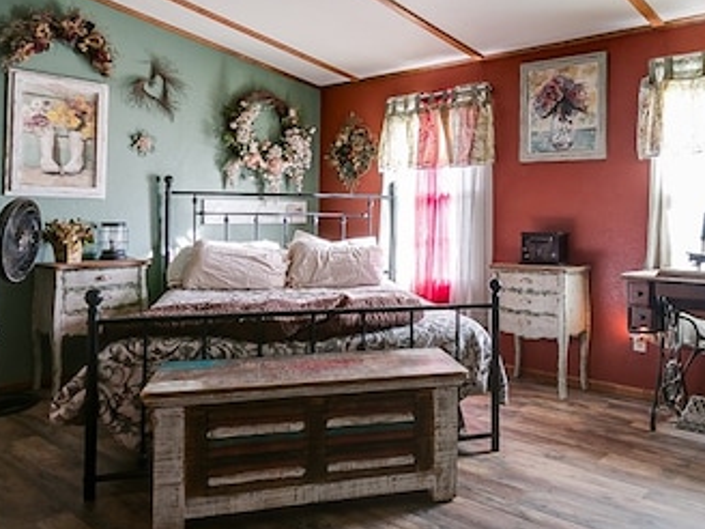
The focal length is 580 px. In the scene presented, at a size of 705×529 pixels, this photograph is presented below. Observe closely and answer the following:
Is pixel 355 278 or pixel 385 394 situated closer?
pixel 385 394

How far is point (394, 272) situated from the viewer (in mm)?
5107

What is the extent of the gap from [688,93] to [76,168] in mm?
4279

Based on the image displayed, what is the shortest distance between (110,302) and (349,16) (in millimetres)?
2596

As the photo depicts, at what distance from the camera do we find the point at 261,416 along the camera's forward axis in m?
2.36

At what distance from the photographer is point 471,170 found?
4.60 meters

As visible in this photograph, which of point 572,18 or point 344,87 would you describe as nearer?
point 572,18

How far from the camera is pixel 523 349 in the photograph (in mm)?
4365

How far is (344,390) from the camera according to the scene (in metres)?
2.36

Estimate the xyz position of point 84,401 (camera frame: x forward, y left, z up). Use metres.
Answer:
(2.78, 1.10, -0.56)

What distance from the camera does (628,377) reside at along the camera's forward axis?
378cm

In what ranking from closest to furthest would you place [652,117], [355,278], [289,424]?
[289,424], [652,117], [355,278]

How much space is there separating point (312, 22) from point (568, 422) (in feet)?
10.8

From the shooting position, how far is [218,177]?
207 inches

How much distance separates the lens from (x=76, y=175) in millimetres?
4534

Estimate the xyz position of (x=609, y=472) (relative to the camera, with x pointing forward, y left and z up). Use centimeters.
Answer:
(268, -123, -98)

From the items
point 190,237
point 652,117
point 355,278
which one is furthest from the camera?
point 190,237

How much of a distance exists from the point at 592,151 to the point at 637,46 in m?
0.78

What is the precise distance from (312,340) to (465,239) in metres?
2.07

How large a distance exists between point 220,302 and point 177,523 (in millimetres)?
1220

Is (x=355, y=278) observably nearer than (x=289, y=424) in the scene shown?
No

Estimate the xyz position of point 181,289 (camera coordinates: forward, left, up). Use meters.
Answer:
(4.20, 1.10, -0.14)

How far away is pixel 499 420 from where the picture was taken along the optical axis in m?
3.29
